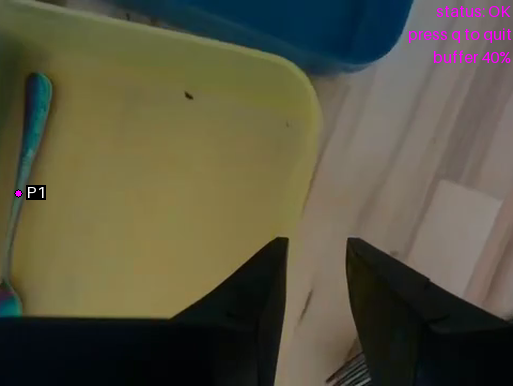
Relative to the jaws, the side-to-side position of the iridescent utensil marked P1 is 0.170 m left.
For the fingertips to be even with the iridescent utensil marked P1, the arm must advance 0.093 m.
